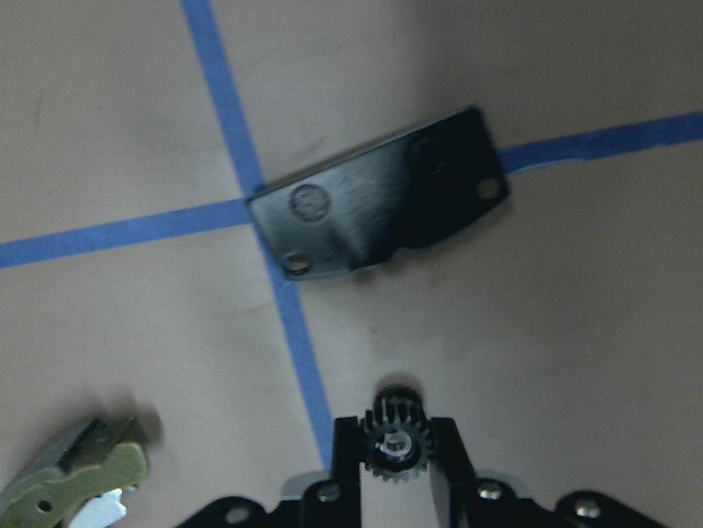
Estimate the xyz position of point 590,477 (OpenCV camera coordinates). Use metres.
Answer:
(0.105, 0.094, 0.227)

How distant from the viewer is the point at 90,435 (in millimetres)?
218

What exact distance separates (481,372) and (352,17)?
145 mm

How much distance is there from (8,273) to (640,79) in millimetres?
250

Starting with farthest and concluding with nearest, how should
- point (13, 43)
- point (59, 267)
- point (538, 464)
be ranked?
point (538, 464), point (59, 267), point (13, 43)

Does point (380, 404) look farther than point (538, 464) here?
No

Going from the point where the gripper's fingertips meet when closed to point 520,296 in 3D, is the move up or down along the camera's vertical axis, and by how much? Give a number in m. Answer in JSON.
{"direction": "up", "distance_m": 0.046}

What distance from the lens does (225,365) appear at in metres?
0.216

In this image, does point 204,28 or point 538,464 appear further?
point 538,464

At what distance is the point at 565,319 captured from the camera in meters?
0.203

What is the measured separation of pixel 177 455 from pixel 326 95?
171 millimetres

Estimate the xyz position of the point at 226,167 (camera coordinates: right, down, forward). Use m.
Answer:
(-0.047, -0.036, 0.189)

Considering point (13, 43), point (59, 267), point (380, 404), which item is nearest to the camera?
point (380, 404)

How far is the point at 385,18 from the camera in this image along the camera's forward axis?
17.1cm

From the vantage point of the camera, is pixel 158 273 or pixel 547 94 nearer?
pixel 547 94

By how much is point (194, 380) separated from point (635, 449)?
19.3 cm

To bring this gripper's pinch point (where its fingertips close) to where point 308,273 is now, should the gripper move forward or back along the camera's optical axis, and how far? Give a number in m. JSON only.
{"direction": "forward", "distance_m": 0.032}

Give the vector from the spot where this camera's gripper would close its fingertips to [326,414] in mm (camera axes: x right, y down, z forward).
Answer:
(-24, 7, 61)

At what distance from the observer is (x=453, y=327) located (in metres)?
0.206

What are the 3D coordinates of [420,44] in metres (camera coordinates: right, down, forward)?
(0.022, -0.075, 0.174)

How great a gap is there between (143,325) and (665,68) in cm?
21.7

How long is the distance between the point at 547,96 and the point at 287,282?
0.117 meters

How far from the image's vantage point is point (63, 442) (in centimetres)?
21.4

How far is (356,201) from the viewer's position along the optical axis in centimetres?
18.3

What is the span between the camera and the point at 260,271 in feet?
0.661

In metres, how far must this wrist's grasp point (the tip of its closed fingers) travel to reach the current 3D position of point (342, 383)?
0.059

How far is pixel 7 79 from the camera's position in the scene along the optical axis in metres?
0.182
